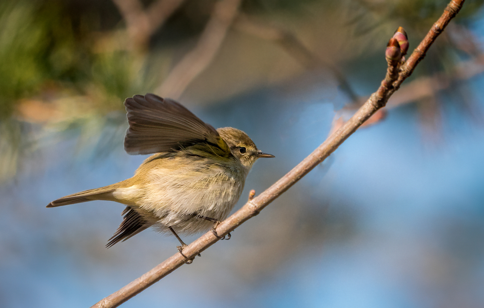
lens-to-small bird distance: 26 cm
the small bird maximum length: 10 cm
